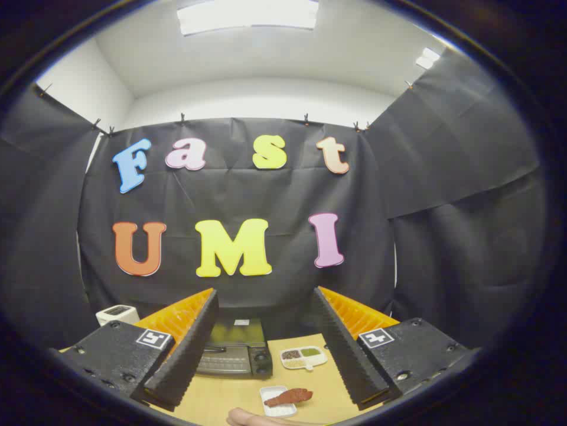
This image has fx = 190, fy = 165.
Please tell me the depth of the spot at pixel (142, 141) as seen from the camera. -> 87cm.
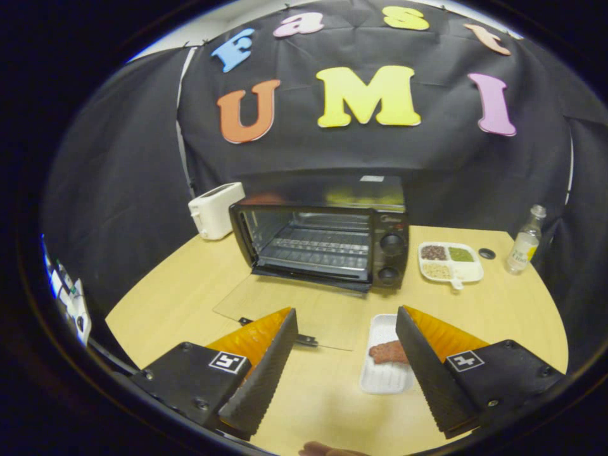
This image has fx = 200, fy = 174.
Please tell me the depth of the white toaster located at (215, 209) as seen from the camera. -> 65cm.
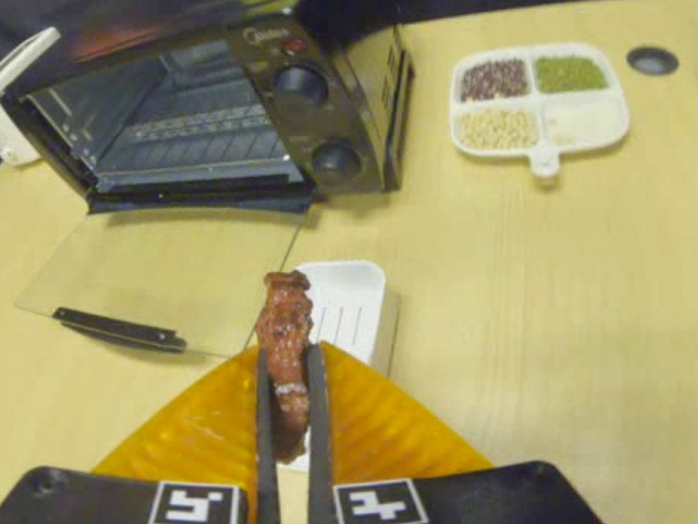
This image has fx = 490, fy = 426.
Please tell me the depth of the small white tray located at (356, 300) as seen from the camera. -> 34cm.
